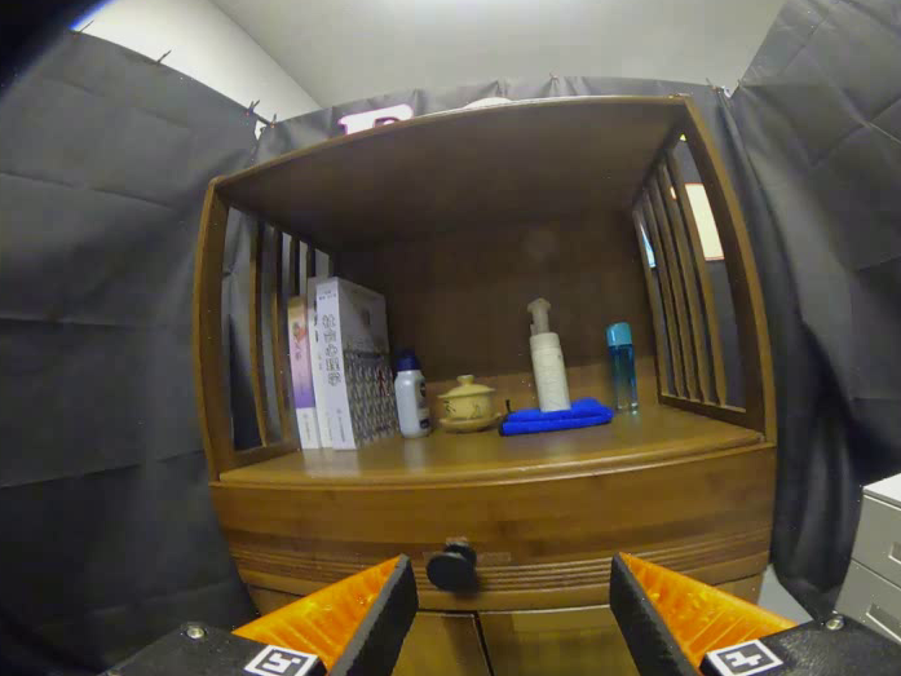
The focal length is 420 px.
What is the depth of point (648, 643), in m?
0.09
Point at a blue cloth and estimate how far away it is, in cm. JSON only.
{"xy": [555, 419], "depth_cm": 50.2}
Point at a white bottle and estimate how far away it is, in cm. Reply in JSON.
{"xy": [413, 398], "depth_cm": 56.8}
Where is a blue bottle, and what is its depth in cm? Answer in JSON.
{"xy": [621, 367], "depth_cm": 57.1}
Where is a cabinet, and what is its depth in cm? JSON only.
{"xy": [499, 623], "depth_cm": 31.8}
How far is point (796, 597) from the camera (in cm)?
83.4
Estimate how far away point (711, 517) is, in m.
0.30
